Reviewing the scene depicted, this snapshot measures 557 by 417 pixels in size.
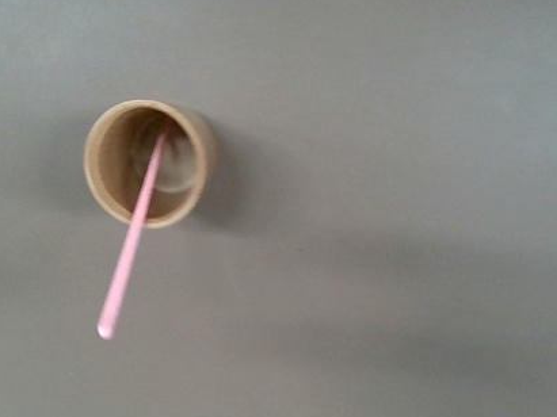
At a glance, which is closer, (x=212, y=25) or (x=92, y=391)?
(x=212, y=25)

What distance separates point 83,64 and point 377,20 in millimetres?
249

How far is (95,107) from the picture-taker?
1.483 ft

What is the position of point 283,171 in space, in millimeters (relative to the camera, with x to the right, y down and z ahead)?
(4, -32, 473)

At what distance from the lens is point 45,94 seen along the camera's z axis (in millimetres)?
447

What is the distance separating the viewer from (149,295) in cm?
48.7

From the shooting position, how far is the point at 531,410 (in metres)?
0.535

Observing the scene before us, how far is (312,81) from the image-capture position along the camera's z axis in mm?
461

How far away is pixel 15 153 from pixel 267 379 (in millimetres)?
318

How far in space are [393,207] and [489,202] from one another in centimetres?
8.7

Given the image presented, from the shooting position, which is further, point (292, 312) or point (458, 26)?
point (292, 312)

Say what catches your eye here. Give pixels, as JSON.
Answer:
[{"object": "tan-brown cup", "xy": [148, 161]}, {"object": "pink chopstick", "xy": [130, 247]}]

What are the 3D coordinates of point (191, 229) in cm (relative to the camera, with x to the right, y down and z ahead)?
(-8.0, 2.0, 47.8)

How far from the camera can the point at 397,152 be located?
477 mm

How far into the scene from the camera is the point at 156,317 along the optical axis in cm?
49.1

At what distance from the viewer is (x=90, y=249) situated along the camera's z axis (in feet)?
1.558

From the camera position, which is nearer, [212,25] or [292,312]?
[212,25]

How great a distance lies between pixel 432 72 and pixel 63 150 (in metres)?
0.327
